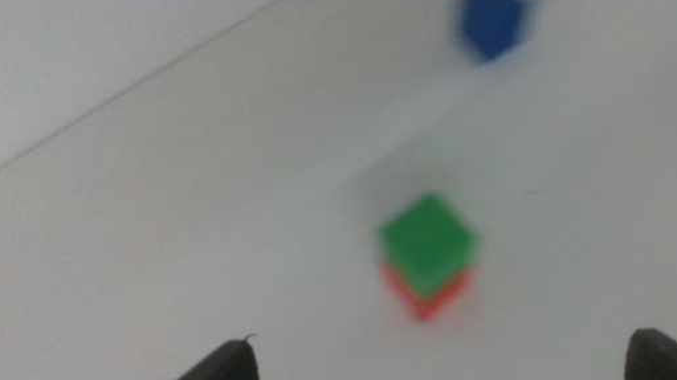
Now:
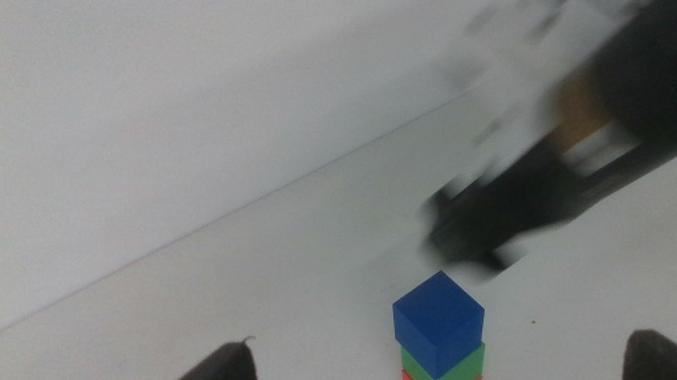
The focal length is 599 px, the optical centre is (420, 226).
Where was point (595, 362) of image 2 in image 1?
[595, 238]
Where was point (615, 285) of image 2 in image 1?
[622, 148]
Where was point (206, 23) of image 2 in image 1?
out of view
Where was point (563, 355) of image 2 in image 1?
[560, 231]
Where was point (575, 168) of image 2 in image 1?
moved
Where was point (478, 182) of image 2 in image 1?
moved
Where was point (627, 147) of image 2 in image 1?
moved
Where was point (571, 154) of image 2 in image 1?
moved
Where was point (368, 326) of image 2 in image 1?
[341, 201]
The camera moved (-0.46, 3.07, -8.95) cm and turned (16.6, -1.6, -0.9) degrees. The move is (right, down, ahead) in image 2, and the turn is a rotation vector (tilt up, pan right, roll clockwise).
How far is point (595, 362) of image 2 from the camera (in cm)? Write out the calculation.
In image 1: (595, 238)
Lens distortion: small
Corrected for the turn = (595, 238) rotated by (-16.6, 1.6, 0.9) degrees = (621, 422)
Disparity in y = 422 − 362 = 60 px
Pixels from centre = 422 − 226 = 196 px
Depth = (focal length × move down − pixels from centre × move ahead) ÷ disparity = (599 × 3.07 − 196 × (-8.95)) ÷ 60 = (1838.93 − (-1754.2)) ÷ 60 = 3593.13 ÷ 60 = 59.9 cm
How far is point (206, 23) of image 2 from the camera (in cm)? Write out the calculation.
In image 1: out of view, so can't triangulate
Depth ≈ 59.4 cm
